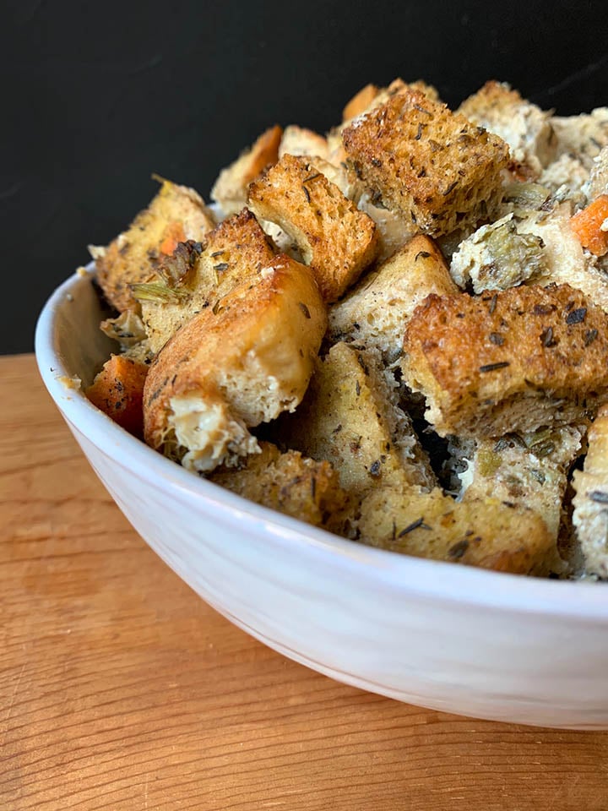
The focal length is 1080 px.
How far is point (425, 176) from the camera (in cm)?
21.0
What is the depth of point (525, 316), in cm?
18.8
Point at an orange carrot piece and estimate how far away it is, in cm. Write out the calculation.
Location: (121, 392)
Edge pixels: (112, 355), (130, 432)
Span in the image = √((130 - 112)² + (432 - 355)²) = 79 px
Actual span ≈ 1.6 cm
Depth = focal length · actual span / span in the image = 1080 · 1.6 / 79 = 21.9 cm
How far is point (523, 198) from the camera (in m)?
0.223
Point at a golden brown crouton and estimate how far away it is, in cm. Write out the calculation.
Location: (235, 367)
Edge pixels: (164, 451), (311, 274)
Span in the image = √((311 - 164)² + (451 - 274)²) = 230 px
Actual span ≈ 4.0 cm
Depth = focal length · actual span / span in the image = 1080 · 4.0 / 230 = 18.8 cm
